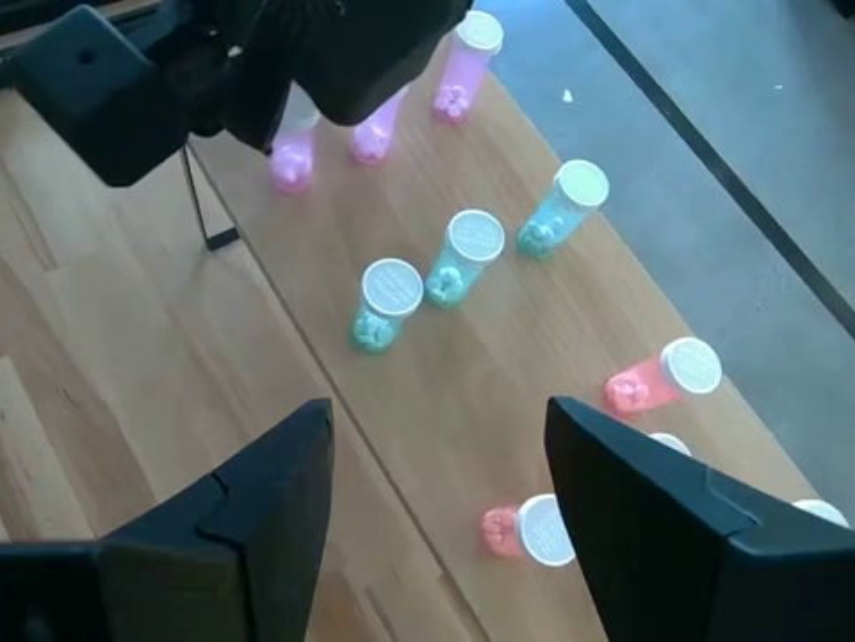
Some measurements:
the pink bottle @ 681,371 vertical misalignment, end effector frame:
down: 5.5 centimeters
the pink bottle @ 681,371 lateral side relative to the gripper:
right
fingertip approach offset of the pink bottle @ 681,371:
13.6 centimeters
